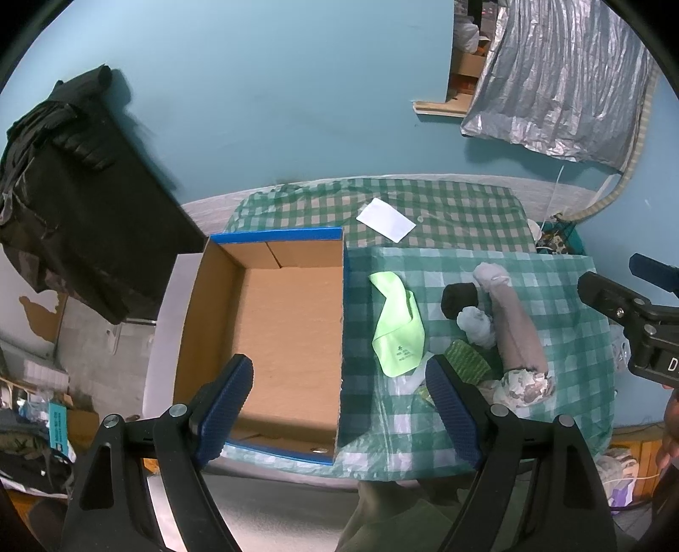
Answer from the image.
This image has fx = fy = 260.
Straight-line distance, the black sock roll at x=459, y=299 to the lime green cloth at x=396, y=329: 10.9 cm.
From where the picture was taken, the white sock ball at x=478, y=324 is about 33.4 cm away.
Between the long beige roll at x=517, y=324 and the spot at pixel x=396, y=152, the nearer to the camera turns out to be the long beige roll at x=517, y=324.
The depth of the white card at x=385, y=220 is 88.3 cm.
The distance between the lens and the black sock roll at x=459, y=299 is 36.4 cm.
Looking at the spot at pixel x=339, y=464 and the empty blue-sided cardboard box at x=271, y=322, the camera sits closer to the spot at pixel x=339, y=464.
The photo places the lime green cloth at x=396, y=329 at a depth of 39.6 cm.
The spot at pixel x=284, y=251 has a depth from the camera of 42.2 cm.
